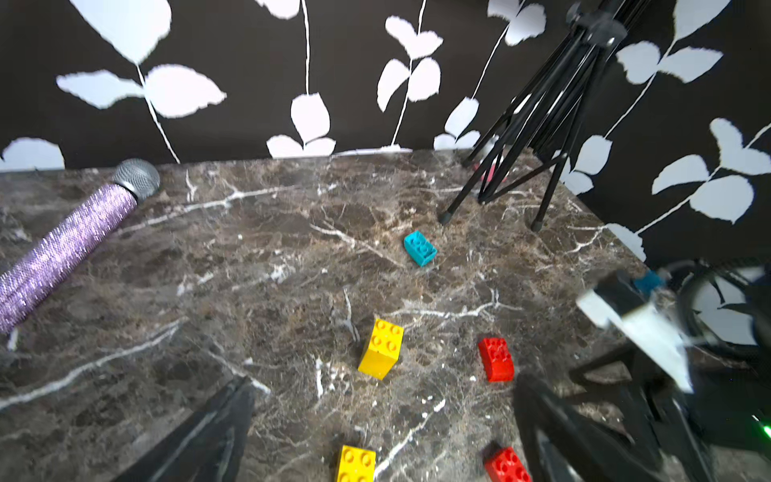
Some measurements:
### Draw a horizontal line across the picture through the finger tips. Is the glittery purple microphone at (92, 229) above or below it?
The glittery purple microphone at (92, 229) appears above the finger tips in the picture.

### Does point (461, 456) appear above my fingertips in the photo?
No.

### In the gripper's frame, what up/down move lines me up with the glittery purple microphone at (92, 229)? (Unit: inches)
It's 2.3 inches down in the gripper's frame.

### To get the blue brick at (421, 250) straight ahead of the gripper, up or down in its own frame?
You'd move down.

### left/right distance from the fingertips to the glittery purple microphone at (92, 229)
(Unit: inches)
Estimate: 13.9 inches left.

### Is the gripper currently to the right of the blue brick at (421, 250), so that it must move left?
No

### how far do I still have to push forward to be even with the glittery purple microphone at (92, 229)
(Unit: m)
That'd be 0.238 metres.

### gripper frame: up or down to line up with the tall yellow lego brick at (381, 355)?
It's down.

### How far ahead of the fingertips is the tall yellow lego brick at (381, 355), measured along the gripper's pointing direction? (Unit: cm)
Estimated 12.9 centimetres.

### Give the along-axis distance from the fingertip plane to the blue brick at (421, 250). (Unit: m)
That'd be 0.316 metres.

